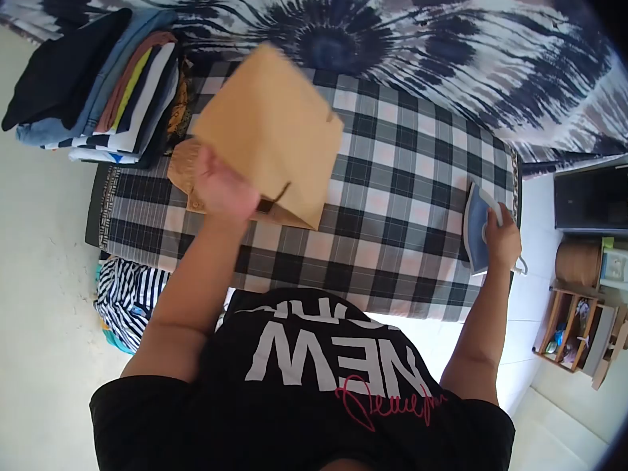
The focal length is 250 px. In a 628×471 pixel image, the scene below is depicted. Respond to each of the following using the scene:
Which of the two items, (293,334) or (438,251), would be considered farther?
(438,251)

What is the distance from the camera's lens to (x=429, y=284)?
0.50m

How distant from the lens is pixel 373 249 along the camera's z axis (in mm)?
482

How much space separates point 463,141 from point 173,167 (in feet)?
2.23

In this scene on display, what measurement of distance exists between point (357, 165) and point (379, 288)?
0.831 ft

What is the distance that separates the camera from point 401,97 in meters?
0.49

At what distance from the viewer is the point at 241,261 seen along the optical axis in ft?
1.51

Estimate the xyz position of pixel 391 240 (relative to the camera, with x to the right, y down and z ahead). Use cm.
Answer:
(15.8, 0.9, 48.6)

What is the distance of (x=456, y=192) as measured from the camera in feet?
1.65

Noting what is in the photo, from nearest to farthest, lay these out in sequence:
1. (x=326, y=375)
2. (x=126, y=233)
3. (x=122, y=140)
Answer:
(x=326, y=375)
(x=122, y=140)
(x=126, y=233)

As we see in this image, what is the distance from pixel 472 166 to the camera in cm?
50.8

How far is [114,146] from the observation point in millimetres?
289

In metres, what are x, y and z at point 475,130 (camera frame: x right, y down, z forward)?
(0.440, -0.281, 0.511)

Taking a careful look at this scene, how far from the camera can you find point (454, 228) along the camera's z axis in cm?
50.0

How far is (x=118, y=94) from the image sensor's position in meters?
0.23

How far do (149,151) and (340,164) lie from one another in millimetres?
384

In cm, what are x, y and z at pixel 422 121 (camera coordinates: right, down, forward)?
(26.2, -26.8, 49.6)

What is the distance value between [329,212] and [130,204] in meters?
0.45

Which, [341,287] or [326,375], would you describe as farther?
[341,287]

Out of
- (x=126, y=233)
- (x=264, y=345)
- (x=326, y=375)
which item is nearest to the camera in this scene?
(x=326, y=375)

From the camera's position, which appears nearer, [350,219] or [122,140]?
[122,140]

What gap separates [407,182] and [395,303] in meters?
0.26

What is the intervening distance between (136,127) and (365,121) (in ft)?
1.46
